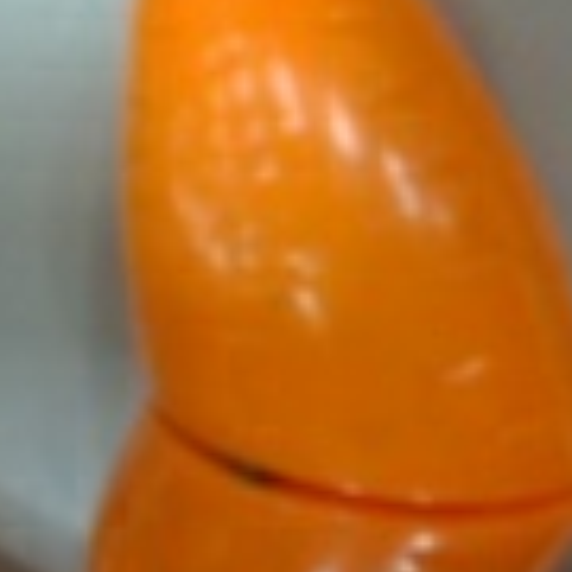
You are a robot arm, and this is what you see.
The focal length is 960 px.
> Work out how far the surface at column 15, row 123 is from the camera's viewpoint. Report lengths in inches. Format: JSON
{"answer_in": 4}
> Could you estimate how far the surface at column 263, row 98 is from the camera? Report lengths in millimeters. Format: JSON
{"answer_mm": 79}
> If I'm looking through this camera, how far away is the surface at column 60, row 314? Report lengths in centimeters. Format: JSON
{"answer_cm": 10}
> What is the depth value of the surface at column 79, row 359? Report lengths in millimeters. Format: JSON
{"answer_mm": 101}
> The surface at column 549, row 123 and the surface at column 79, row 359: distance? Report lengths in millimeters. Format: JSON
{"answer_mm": 52}
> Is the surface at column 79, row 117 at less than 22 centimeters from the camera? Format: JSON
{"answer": true}
